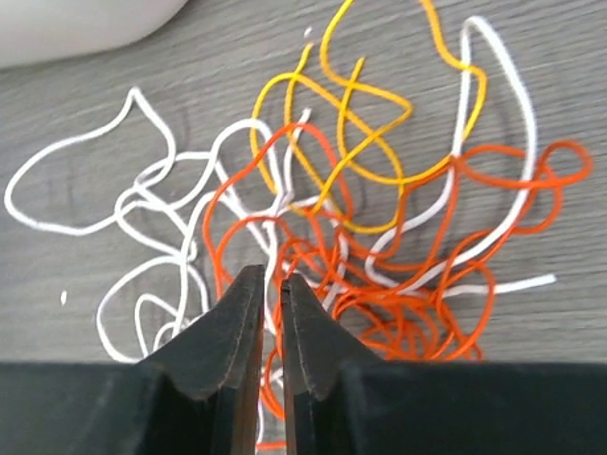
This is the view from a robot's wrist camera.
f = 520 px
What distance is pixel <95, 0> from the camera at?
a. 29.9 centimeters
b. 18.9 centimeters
b. 18.9 centimeters
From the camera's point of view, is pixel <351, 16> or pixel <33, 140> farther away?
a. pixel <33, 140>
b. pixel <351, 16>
a. pixel <33, 140>
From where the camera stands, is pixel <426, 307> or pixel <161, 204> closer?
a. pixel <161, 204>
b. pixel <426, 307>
b. pixel <426, 307>
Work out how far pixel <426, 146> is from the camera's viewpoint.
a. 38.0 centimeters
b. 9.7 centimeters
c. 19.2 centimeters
c. 19.2 centimeters
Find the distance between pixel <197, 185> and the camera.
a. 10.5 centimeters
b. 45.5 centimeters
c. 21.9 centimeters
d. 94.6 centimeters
c. 21.9 centimeters
